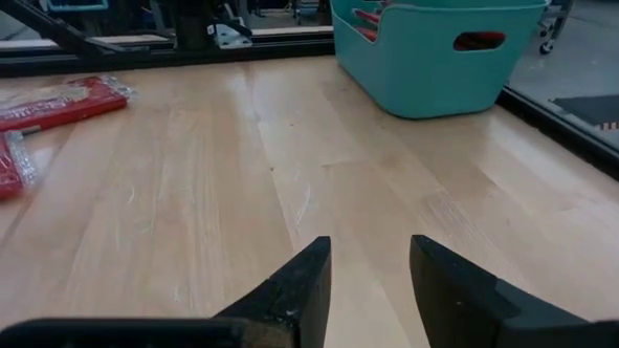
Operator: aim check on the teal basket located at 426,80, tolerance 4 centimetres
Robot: no
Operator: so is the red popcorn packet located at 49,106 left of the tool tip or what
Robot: yes
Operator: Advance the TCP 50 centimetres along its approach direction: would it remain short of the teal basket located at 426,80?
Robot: no
